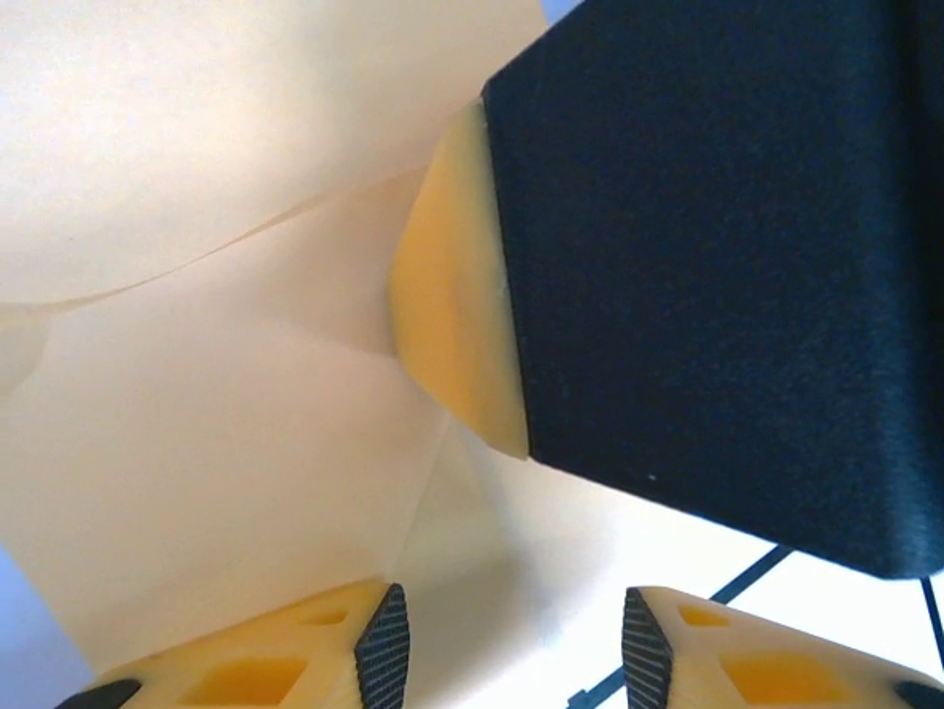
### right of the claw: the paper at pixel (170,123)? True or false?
false

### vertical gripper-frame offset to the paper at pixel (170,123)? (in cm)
Roughly 7 cm up.

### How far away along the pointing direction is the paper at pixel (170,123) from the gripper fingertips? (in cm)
Around 2 cm forward.

